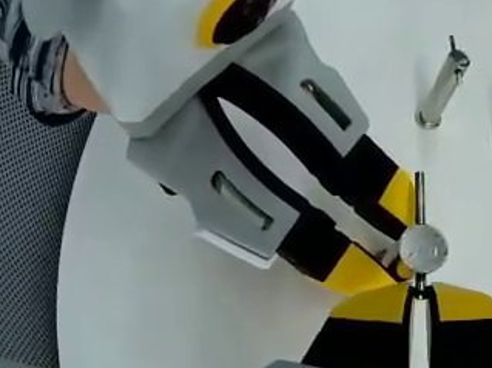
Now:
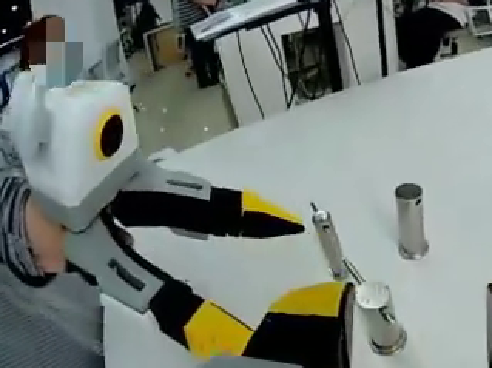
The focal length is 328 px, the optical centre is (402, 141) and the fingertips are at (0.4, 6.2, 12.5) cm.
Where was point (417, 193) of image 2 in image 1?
out of view
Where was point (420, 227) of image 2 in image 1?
out of view
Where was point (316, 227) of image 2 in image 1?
[449, 65]
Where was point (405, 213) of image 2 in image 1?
out of view
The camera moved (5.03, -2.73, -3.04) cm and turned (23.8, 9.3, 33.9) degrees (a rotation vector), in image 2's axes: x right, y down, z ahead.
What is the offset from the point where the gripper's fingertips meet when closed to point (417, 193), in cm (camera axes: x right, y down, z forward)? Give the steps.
Same point in image 1: out of view, so can't triangulate
Depth ≈ 23.3 cm
Right of the camera = (x - centre x) * depth / focal length = (417 - 402) * 23.3 / 328 = 1.1 cm
Down from the camera = (y - centre y) * depth / focal length = (193 - 141) * 23.3 / 328 = 3.7 cm
From the fingertips = (right, down, depth) - fingertips = (1.1, 3.7, 23.3) - (0.4, 6.2, 12.5) = (0.7, -2.5, 10.8) cm
Between the fingers? no
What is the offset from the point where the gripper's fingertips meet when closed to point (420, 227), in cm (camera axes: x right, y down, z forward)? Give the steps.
Same point in image 1: out of view, so can't triangulate
Depth ≈ 24.6 cm
Right of the camera ≈ 1.4 cm
Down from the camera ≈ 6.6 cm
From the fingertips = (right, down, depth) - fingertips = (1.4, 6.6, 24.6) - (0.4, 6.2, 12.5) = (1.0, 0.4, 12.1) cm
Between the fingers? no
